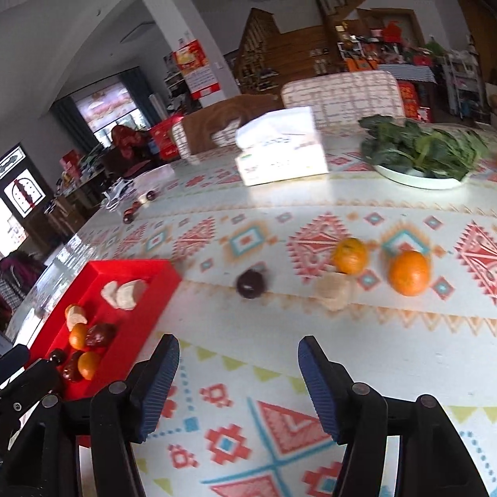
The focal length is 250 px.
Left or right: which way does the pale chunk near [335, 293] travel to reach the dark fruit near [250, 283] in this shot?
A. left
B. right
A. left

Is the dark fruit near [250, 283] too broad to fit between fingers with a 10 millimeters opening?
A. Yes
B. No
A. Yes

